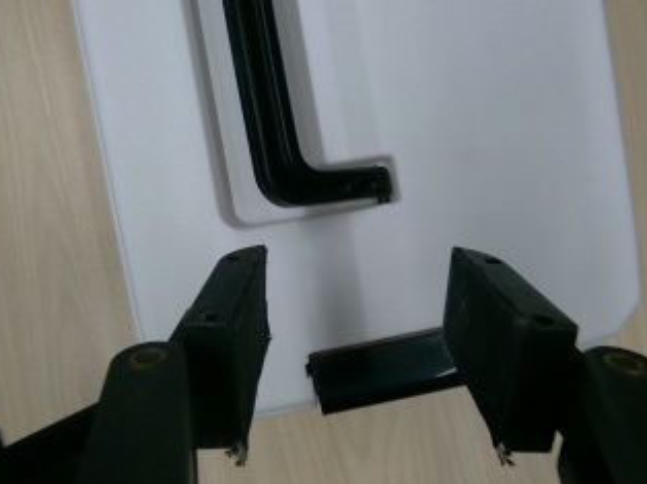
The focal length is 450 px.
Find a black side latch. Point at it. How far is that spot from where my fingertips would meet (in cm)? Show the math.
Where the fingertips would meet: pixel (348, 273), depth ≈ 11.2 cm
Black side latch: pixel (386, 369), depth ≈ 14.8 cm
Forward = object depth - fingertip depth = 14.8 - 11.2 = 3.6 cm
Right of the fingertips ≈ 1.6 cm
Down from the fingertips ≈ 3.4 cm
Distance = sqrt(forward^2 + right^2 + down^2) = sqrt(3.6^2 + 1.6^2 + 3.4^2) = 5.2 cm
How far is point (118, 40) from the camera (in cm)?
14.3
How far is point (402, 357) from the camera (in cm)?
14.9
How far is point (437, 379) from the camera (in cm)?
15.0
